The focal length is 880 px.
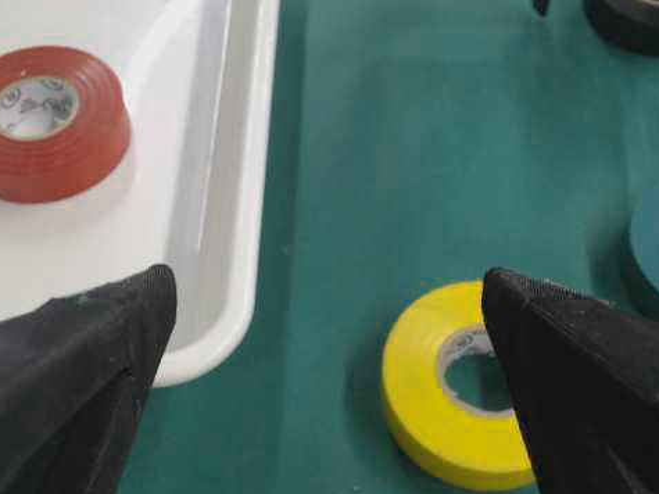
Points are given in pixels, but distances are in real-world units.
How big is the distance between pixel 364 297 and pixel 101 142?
0.415 ft

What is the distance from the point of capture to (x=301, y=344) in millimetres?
338

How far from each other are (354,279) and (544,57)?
0.516 feet

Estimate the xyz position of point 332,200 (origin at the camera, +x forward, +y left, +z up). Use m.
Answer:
(0.376, -0.001, 0.020)

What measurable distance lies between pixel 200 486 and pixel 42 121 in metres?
0.181

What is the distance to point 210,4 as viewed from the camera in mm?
439

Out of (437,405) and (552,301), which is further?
(437,405)

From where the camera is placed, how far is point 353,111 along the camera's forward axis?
0.404m

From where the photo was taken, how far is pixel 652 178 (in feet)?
1.268

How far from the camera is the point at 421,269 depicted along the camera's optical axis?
35.7cm

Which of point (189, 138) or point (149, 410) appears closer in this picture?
point (149, 410)

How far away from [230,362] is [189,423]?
0.028 meters

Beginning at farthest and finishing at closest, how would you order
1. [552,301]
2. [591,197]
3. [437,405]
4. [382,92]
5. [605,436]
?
[382,92]
[591,197]
[437,405]
[552,301]
[605,436]

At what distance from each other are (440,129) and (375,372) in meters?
0.125

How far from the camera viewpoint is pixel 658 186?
361 millimetres

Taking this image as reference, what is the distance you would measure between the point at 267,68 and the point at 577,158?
14.3 cm

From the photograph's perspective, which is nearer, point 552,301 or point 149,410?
point 552,301

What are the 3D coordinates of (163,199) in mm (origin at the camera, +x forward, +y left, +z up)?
(372, 70, 20)

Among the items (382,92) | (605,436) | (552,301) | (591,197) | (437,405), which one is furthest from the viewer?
(382,92)

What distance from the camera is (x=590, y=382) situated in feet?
0.382

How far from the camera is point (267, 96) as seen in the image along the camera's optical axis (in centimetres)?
35.4

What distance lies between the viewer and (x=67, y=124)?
0.366m

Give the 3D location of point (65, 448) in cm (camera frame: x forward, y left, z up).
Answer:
(13.3, 4.0, -3.0)
